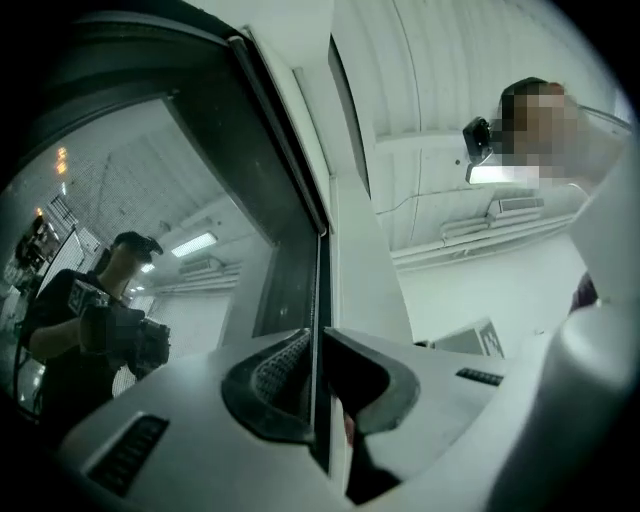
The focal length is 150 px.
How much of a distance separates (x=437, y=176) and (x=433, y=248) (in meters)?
0.914

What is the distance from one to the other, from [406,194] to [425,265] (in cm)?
120.3

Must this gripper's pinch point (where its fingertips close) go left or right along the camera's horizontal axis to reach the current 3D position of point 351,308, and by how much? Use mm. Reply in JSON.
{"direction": "right", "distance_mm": 89}

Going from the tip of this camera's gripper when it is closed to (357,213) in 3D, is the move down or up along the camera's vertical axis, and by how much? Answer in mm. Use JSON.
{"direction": "up", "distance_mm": 259}

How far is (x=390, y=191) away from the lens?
5.175ft

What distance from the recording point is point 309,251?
0.496m

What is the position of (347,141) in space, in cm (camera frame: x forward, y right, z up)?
(93.0, 19.2, 80.8)

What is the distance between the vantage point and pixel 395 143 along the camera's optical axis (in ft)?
3.280

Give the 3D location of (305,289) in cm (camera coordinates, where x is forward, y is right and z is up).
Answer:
(41.3, -4.2, -9.9)

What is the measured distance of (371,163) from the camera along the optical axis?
1.150 metres

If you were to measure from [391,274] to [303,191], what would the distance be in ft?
1.333

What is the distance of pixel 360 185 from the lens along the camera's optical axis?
35.53 inches

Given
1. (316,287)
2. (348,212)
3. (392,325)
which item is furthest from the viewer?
(348,212)

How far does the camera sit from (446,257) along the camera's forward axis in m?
2.012

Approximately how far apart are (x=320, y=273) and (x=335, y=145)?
3.150 ft

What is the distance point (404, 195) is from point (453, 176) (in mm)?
668

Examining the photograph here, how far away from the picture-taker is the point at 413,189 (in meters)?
1.528

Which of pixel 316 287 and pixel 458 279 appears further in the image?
pixel 458 279

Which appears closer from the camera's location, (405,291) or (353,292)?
(353,292)

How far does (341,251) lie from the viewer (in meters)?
0.613

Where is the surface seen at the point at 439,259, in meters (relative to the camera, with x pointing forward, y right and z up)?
(2.034, 1.877, -0.088)

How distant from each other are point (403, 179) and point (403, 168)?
0.429 feet

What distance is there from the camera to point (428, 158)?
1227mm

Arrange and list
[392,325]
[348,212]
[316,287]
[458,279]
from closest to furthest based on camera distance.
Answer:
[392,325], [316,287], [348,212], [458,279]

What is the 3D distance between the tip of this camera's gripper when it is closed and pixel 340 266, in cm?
46.4

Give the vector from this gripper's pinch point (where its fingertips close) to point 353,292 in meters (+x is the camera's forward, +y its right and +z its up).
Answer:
(0.377, 0.101, -0.075)
